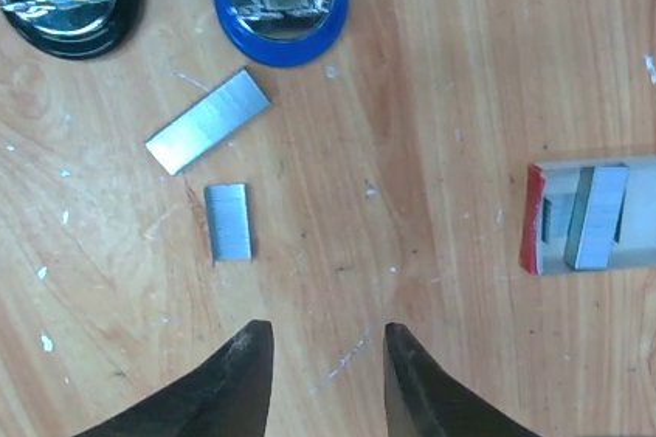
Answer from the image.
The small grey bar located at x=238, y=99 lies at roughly 17.2 cm from the camera.
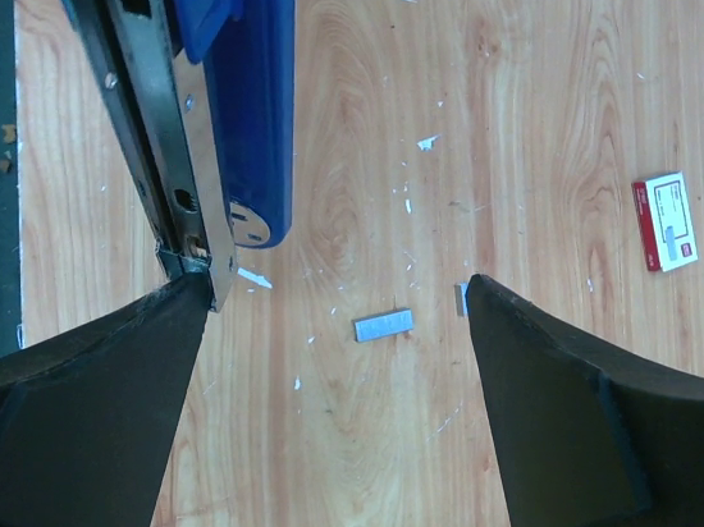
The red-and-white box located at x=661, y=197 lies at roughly 36.4 cm from the camera.
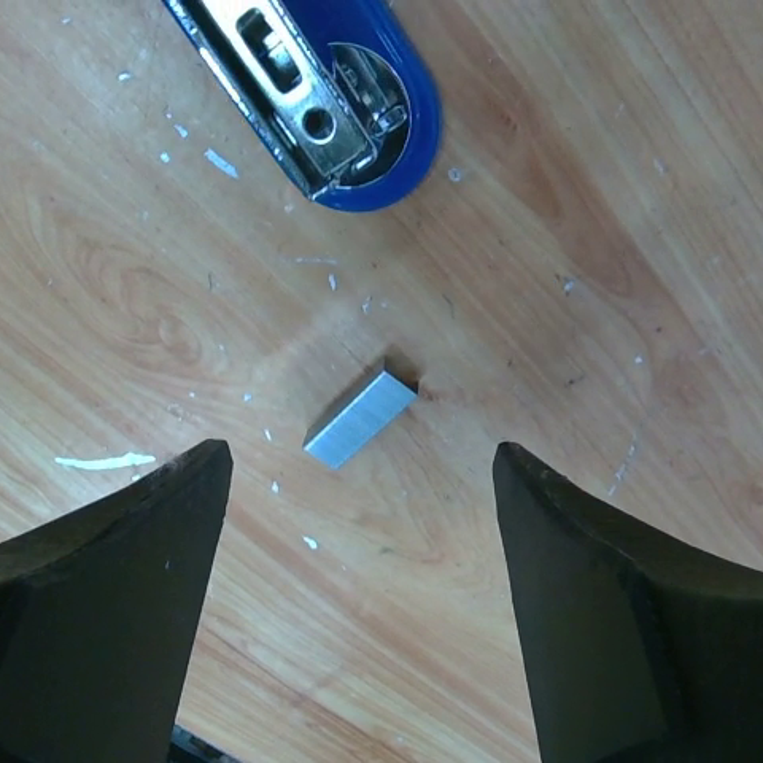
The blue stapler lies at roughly 9.8 cm from the camera.
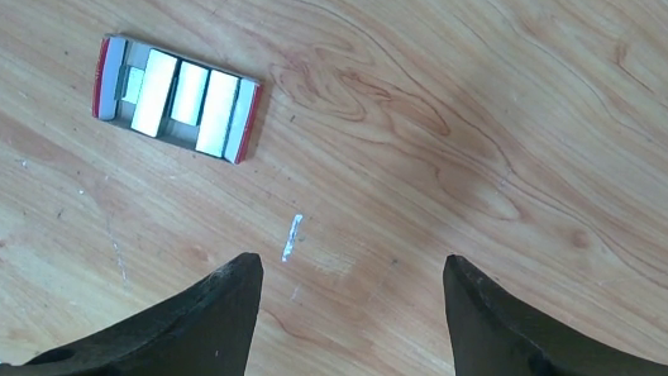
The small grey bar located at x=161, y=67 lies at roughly 20.9 cm from the camera.
